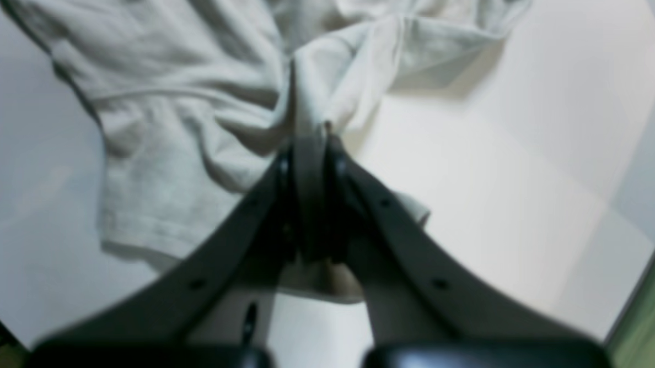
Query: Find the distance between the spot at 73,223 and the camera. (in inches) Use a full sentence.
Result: The spot at 73,223 lies at roughly 5.5 inches from the camera.
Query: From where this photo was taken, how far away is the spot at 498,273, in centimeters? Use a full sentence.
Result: The camera sees the spot at 498,273 at a depth of 23.3 centimeters.
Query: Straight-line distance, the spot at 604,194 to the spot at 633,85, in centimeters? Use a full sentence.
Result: The actual distance between the spot at 604,194 and the spot at 633,85 is close to 13.0 centimeters.
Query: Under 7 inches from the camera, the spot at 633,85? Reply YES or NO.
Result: NO
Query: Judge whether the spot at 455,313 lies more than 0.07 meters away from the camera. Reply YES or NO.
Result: NO
